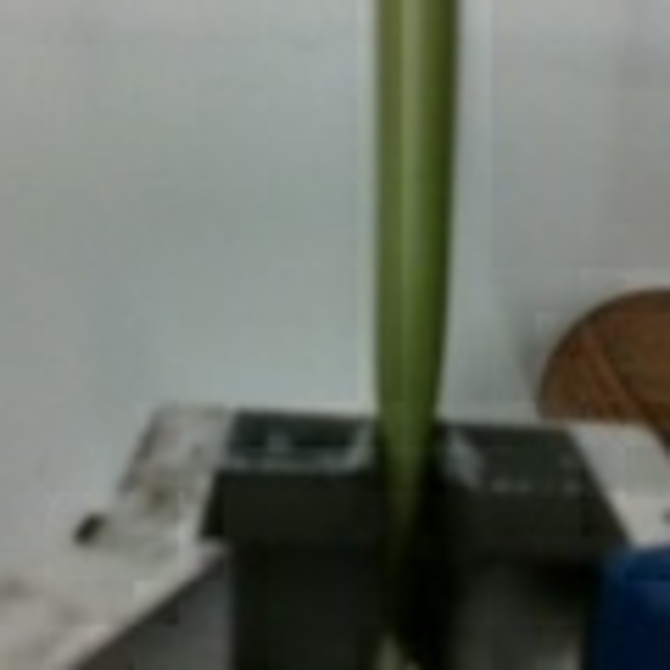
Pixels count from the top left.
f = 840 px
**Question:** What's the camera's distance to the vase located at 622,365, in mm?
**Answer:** about 279 mm

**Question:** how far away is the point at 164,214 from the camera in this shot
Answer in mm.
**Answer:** about 316 mm

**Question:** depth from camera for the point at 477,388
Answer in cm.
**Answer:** about 33.8 cm

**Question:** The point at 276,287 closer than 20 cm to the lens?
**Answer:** no

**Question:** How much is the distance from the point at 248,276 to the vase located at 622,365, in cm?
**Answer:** about 14.1 cm

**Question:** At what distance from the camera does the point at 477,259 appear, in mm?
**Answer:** about 319 mm

